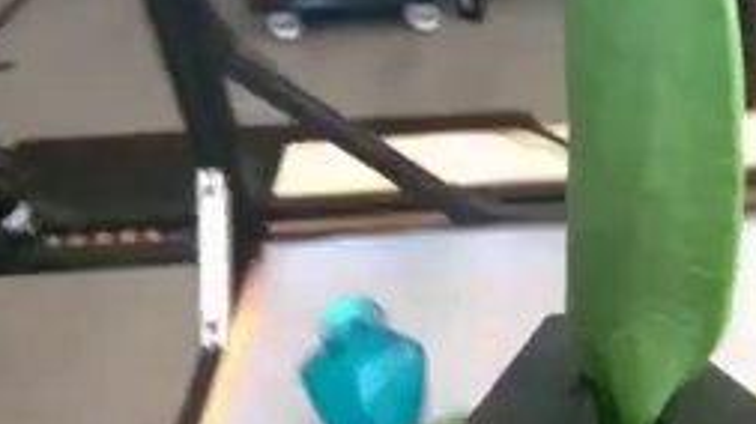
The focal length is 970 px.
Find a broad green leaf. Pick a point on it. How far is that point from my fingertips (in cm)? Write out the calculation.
Where the fingertips would meet: at (616, 349), depth ≈ 10.9 cm
Broad green leaf: at (643, 31), depth ≈ 7.9 cm
Forward = object depth - fingertip depth = 7.9 - 10.9 = -3.0 cm
Right of the fingertips ≈ -0.1 cm
Down from the fingertips ≈ -3.1 cm
Straight-line distance = √(forward² + right² + down²) = √((-3.0)² + (-0.1)² + (-3.1)²) = 4.3 cm
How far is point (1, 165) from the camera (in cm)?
87.0
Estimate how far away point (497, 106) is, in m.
2.608
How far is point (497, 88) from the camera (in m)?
2.692
